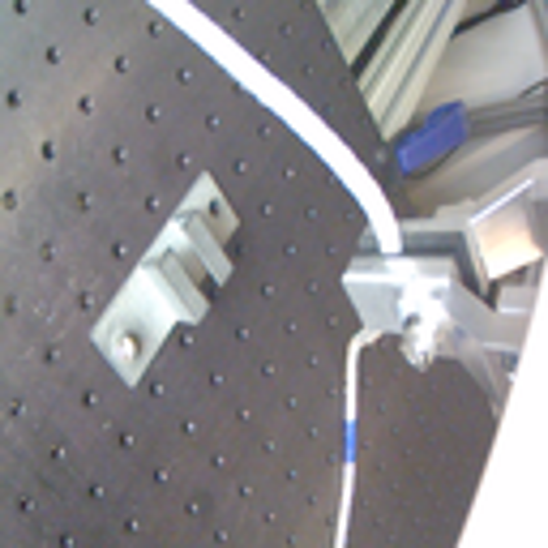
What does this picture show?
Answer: It shows a metal bracket on a dark board full of holes, next to a metal gripper holding a white cable.
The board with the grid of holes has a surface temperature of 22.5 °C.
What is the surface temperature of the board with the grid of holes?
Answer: Its surface temperature is 22.5 °C.
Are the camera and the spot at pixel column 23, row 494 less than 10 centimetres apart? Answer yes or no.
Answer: No.
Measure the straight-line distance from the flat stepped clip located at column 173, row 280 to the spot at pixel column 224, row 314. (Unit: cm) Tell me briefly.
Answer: Close to 5.4 centimetres.
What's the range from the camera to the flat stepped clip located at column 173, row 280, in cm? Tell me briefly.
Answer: Depth: 19.4 centimetres.
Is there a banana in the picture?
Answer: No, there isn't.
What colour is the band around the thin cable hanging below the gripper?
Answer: The band is blue.
